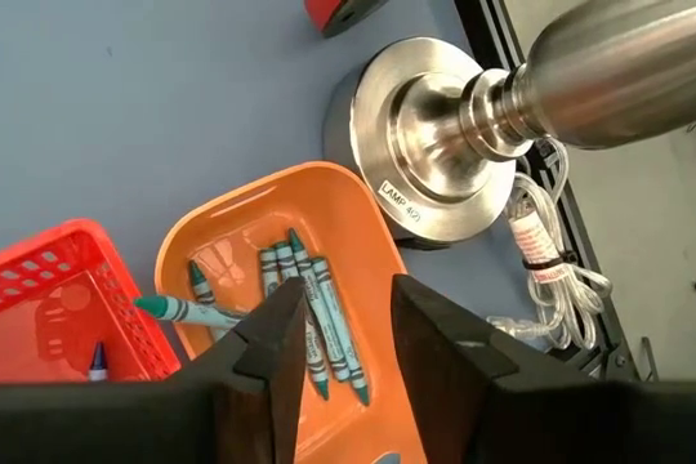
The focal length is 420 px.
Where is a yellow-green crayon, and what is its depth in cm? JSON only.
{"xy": [286, 262], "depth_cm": 23.1}
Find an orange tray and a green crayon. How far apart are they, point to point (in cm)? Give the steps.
Orange tray: pixel (312, 199), depth ≈ 22.0 cm
Green crayon: pixel (317, 263), depth ≈ 23.8 cm
Offset in the image plane ≈ 3.5 cm
Depth offset = 23.8 - 22.0 = 1.8 cm
Distance = √(offset in the image plane² + depth offset²) = √(3.5² + 1.8²) = 3.9 cm
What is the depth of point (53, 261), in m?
0.164
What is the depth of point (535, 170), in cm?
30.3
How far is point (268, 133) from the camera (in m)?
0.243
